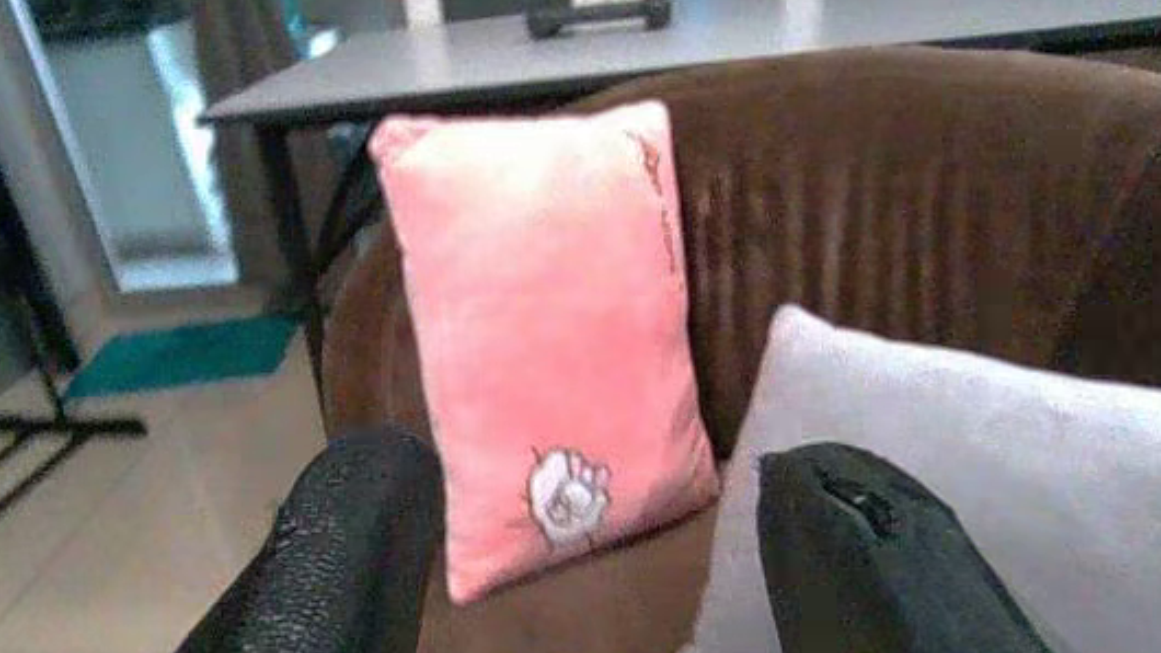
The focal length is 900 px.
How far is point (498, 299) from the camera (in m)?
0.685
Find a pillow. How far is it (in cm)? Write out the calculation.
Position in the image: (537, 228)
Opposite edges: (517, 122), (593, 549)
Span in pixels = sqrt((593 - 517)**2 + (549 - 122)**2) = 434 px
Physical span ~ 35.4 cm
Distance from the camera = focal length * physical span / span in pixels = 900 * 35.4 / 434 = 73.4 cm
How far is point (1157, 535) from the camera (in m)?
0.476
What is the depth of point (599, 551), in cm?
76.1
